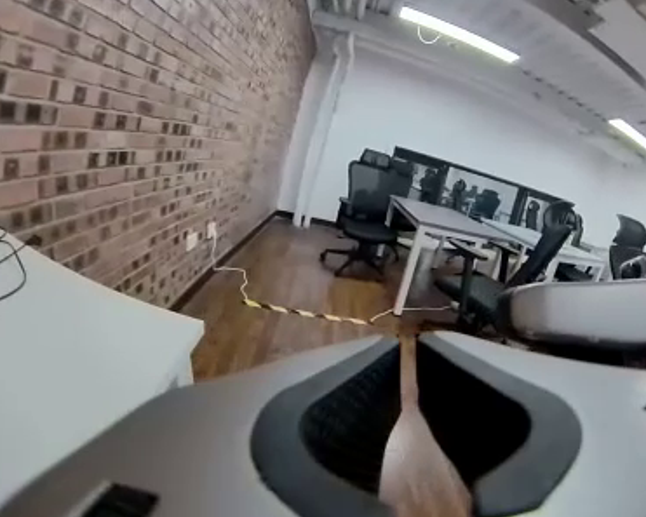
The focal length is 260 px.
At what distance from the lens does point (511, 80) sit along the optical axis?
2224 millimetres

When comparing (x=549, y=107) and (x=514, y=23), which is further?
(x=549, y=107)

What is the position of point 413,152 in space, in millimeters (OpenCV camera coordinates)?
(1156, -1402, 3127)

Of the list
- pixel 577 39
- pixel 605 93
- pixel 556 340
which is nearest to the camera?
pixel 556 340

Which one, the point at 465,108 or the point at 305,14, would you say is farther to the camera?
the point at 465,108

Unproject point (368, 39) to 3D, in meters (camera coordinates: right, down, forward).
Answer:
(0.341, -2.354, 2.214)

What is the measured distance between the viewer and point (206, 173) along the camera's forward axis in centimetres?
148.3

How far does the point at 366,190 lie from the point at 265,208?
46.13 inches

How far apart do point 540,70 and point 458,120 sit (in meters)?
1.34

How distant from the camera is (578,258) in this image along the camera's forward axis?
1468 millimetres

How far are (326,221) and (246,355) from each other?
243.9 centimetres

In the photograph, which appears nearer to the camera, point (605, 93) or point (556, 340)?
point (556, 340)

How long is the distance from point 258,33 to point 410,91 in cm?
225.0

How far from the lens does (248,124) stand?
1.82 m

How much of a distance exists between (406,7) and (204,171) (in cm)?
194.6

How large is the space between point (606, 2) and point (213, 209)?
328.9 cm

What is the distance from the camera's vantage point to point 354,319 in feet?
5.85

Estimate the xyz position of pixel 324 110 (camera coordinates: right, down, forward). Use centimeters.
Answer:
(-6.1, -177.9, 292.2)

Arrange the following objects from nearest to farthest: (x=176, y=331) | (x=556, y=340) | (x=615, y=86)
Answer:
(x=556, y=340)
(x=176, y=331)
(x=615, y=86)

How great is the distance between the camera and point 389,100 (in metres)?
2.87

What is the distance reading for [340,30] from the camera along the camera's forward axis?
7.140 feet

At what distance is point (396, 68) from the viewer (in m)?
2.69

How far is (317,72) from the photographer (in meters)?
2.82
